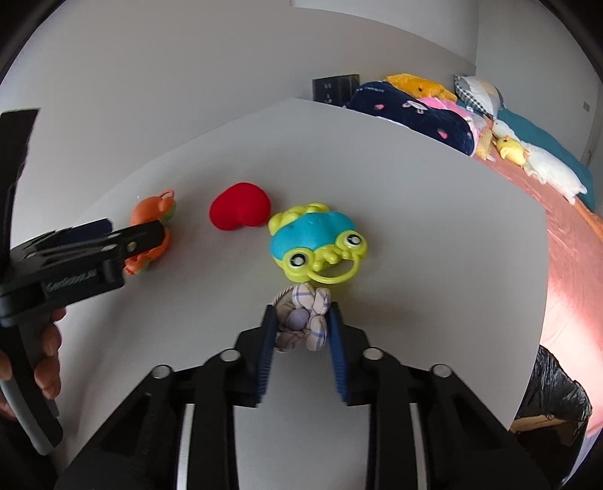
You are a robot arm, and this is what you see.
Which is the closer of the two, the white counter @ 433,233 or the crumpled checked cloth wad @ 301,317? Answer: the crumpled checked cloth wad
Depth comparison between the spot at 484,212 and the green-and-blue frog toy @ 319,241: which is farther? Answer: the spot at 484,212
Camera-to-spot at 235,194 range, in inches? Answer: 6.6 in
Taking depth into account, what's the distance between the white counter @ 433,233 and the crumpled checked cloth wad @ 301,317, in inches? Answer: 5.0 in
